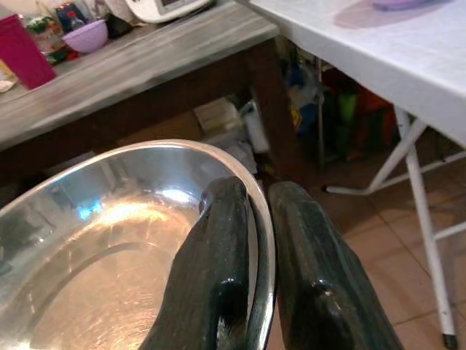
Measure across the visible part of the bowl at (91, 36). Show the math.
Real size: about 11.9 cm
Opposite edges: (71, 47), (107, 29)
Size in the image = sqrt((107 - 71)^2 + (47 - 29)^2) = 40 px
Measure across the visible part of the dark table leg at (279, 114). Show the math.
Real size: about 6.1 cm
Opposite edges: (262, 119), (290, 112)
Size in the image = sqrt((290 - 262)^2 + (119 - 112)^2) = 29 px
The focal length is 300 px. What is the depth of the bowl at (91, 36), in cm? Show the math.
Depth = focal length * real size / size in the image = 300 * 11.9 / 40 = 89.2 cm
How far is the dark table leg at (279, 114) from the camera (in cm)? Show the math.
Depth = focal length * real size / size in the image = 300 * 6.1 / 29 = 63.1 cm
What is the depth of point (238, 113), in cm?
115.4
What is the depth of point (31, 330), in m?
0.146
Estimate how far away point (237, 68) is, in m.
0.537
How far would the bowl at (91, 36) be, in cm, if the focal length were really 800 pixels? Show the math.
Depth = focal length * real size / size in the image = 800 * 11.9 / 40 = 238.0 cm
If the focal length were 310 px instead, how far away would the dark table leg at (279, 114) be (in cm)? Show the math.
Depth = focal length * real size / size in the image = 310 * 6.1 / 29 = 65.2 cm
